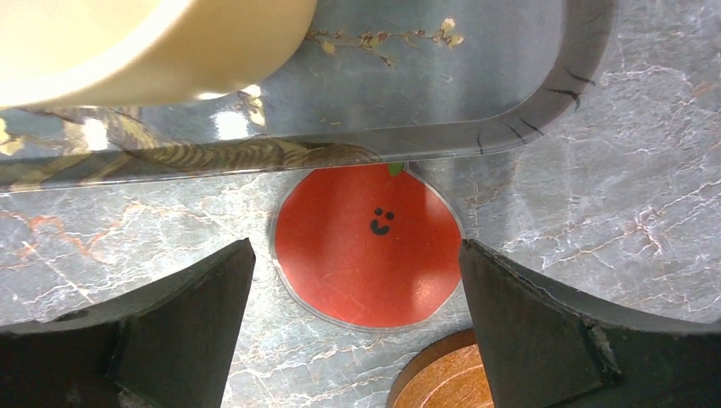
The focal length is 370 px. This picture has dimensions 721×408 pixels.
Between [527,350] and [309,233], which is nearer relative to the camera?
[527,350]

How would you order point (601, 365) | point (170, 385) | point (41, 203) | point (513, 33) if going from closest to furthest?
1. point (601, 365)
2. point (170, 385)
3. point (513, 33)
4. point (41, 203)

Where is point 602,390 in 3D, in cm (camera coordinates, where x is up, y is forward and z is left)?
(-3.2, 6.3, -4.2)

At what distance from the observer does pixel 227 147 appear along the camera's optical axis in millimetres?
151

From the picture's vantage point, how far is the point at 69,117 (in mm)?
153

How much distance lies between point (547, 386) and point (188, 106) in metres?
0.15

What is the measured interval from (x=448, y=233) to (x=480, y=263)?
3.0 cm

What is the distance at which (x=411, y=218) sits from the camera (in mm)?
151

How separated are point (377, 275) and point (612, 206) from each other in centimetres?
10.4

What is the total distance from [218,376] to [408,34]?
136 mm

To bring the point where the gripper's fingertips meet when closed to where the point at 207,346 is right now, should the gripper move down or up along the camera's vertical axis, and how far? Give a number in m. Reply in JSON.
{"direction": "down", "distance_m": 0.023}

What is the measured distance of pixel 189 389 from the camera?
0.308ft

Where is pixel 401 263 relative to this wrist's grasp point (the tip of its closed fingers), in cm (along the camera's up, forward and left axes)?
(-0.8, 0.6, -2.0)

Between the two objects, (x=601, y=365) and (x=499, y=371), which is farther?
(x=499, y=371)

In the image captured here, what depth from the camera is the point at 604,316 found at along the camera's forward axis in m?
0.07

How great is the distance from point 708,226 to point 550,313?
13.2cm

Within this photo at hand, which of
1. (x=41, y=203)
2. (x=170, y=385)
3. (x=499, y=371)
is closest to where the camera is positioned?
(x=170, y=385)

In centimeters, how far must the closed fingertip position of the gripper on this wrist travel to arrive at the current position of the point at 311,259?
2.2

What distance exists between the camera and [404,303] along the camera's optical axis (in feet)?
0.53

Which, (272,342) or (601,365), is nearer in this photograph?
(601,365)

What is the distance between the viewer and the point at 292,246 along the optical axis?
15.8 centimetres

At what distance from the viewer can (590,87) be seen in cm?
12.6

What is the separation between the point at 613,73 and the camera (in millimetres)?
143

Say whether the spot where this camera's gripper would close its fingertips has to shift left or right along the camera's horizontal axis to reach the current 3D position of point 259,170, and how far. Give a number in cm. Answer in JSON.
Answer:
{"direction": "left", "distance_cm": 3.6}

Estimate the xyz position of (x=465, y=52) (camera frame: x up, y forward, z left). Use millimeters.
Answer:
(58, 140, -41)

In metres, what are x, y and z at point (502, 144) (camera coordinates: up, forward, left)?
(0.022, 0.132, -0.052)

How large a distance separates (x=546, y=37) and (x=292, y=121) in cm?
10.2
